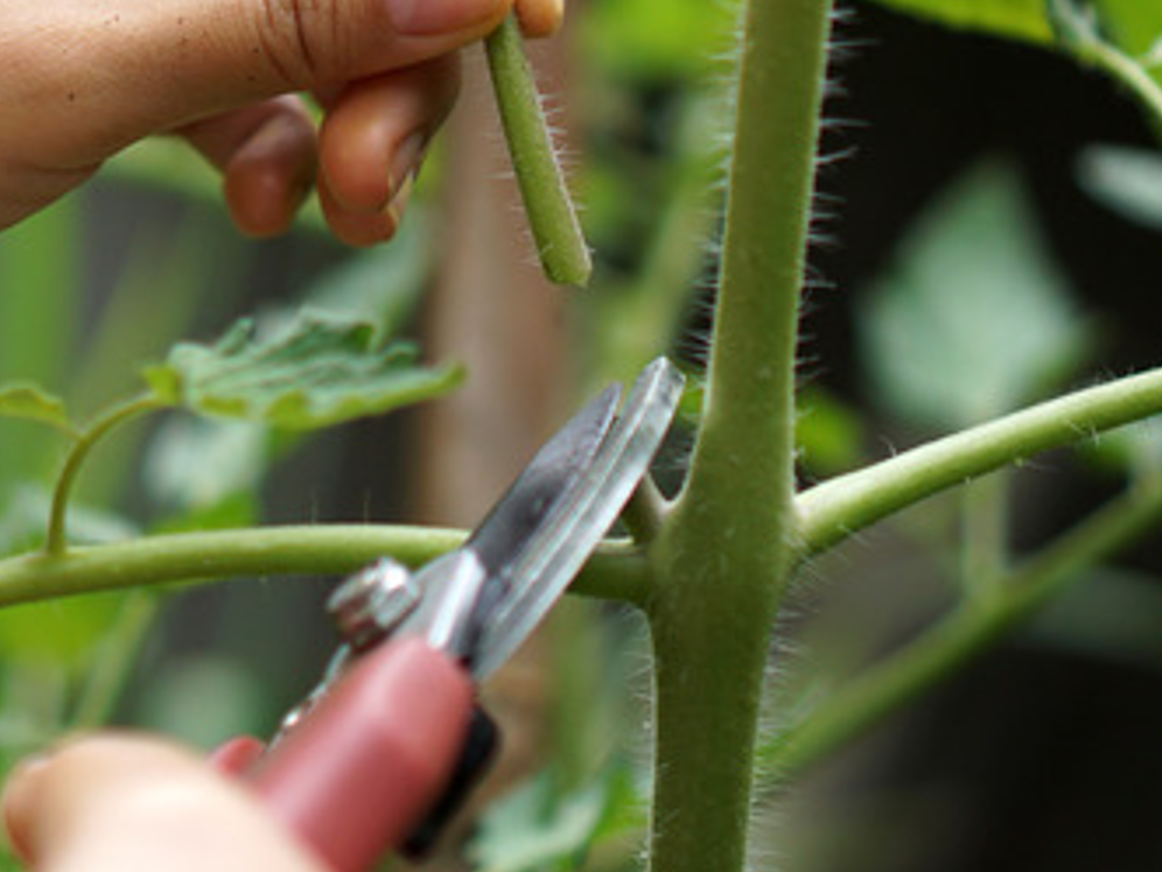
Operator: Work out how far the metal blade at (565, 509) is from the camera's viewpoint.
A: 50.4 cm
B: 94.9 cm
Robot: A
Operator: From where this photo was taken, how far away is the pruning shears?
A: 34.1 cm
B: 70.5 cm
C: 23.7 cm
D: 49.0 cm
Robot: D
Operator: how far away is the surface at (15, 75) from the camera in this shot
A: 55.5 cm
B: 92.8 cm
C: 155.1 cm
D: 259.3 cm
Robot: A
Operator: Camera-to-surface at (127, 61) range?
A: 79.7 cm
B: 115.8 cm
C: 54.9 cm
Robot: C
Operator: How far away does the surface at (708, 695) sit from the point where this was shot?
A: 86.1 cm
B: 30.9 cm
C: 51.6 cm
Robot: C
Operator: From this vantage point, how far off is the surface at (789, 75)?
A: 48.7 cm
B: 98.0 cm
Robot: A
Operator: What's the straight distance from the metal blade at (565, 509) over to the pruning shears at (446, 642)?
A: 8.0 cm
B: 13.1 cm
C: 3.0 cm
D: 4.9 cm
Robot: C
